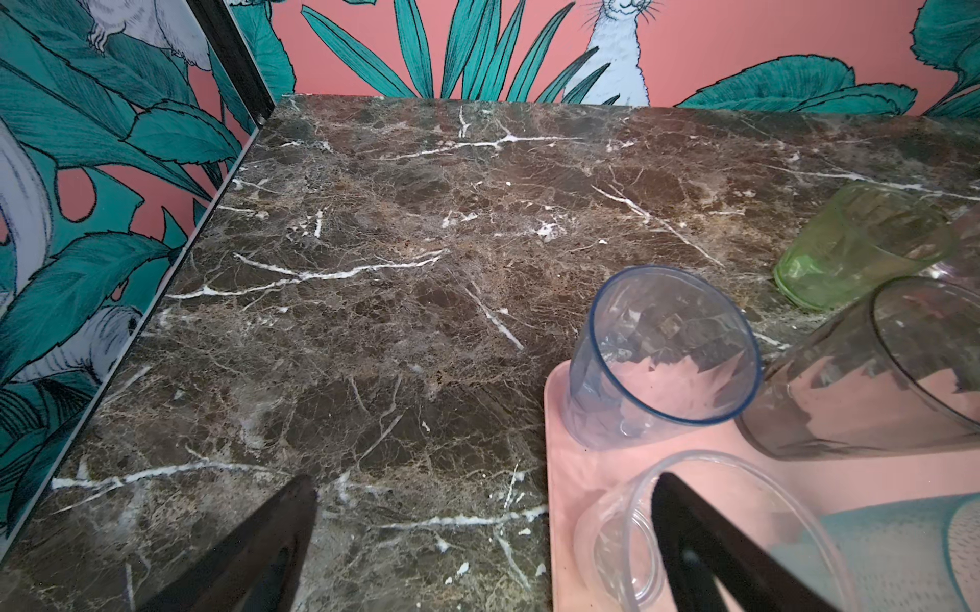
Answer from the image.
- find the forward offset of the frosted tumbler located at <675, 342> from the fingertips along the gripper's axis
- Around 11.6cm.
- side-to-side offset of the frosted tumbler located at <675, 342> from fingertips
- Right by 12.3cm.
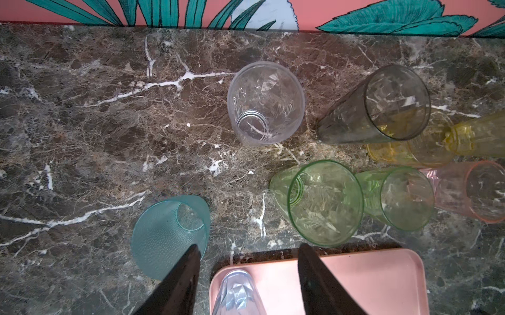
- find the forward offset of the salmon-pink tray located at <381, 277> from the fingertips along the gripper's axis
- Around 12.7cm.
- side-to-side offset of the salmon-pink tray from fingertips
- Right by 24.6cm.
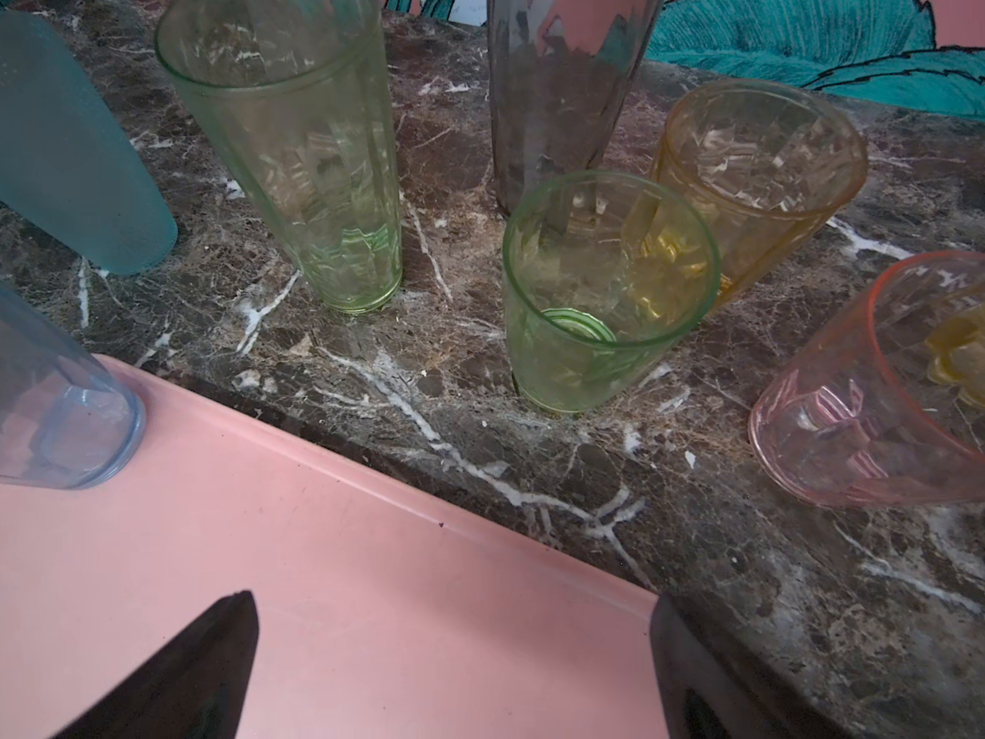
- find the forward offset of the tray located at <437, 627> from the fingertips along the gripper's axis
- Around 6.3cm.
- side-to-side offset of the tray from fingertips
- Left by 0.5cm.
